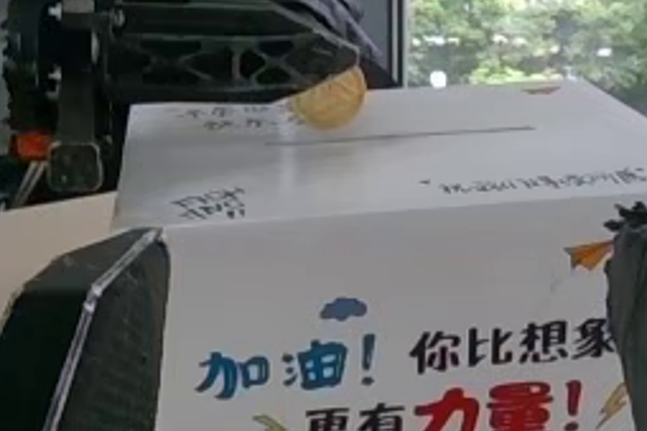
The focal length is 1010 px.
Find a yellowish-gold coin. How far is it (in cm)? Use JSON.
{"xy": [332, 100], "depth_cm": 31.2}
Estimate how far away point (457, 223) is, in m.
0.254
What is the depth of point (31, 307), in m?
0.076
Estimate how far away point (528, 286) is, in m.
0.258
